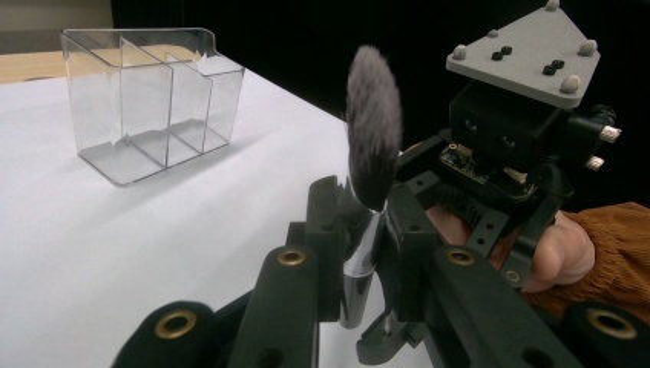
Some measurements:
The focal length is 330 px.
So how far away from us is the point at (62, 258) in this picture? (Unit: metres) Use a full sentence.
From where the picture was taken, the point at (62, 258) is about 0.204 m away.
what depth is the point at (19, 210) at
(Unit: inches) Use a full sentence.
The z-distance from the camera to the point at (19, 210) is 8.6 in.
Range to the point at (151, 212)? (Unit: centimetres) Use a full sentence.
Seen from the camera, the point at (151, 212) lies at a depth of 25.4 cm.
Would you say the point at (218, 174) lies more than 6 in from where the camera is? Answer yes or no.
Yes.
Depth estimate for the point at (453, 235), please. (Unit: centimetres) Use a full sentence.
Looking through the camera, the point at (453, 235) is about 19.1 cm away.
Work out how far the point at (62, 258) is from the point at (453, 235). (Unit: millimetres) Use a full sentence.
The actual distance between the point at (62, 258) and the point at (453, 235) is close to 237 mm.
